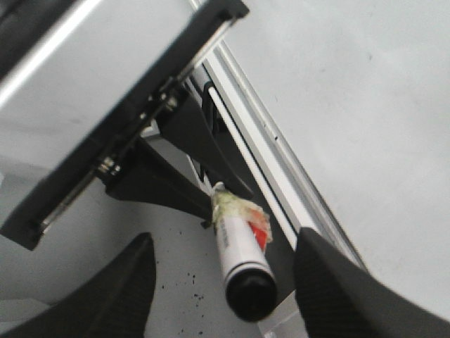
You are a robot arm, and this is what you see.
1. How far away is the black cap from the hand's fingertips?
(a) 2.2 cm
(b) 1.2 cm
(c) 0.7 cm
(d) 0.4 cm
(a)
